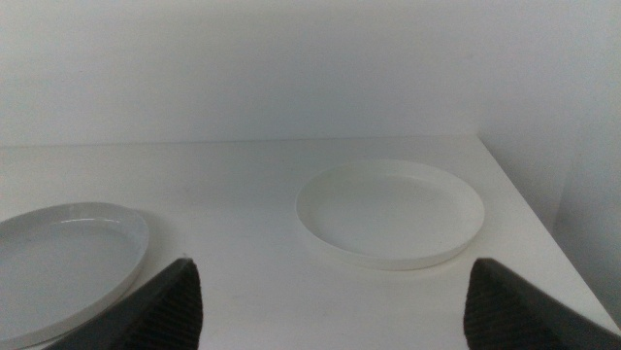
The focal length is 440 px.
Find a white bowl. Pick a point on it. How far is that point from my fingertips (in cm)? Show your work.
Where the fingertips would meet: at (335, 291), depth ≈ 11.9 cm
White bowl: at (390, 212), depth ≈ 46.2 cm
Ahead = object depth - fingertip depth = 46.2 - 11.9 = 34.3 cm
Right of the fingertips ≈ 7.7 cm
Down from the fingertips ≈ 0.9 cm
Total distance = √(ahead² + right² + down²) = √(34.3² + 7.7² + 0.9²) = 35.2 cm
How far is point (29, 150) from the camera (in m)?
0.65
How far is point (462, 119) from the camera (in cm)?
63.0
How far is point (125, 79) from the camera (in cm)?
61.7
